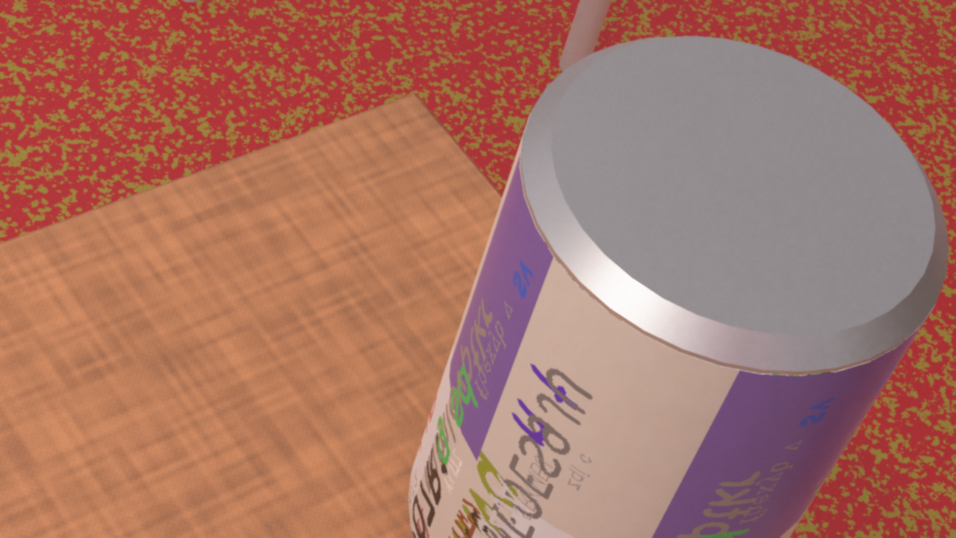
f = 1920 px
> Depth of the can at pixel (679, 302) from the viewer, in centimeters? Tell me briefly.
I'd say 29.6 centimeters.
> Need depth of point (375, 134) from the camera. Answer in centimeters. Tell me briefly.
Its depth is about 45.9 centimeters.
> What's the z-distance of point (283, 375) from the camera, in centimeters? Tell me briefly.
The depth is 40.8 centimeters.
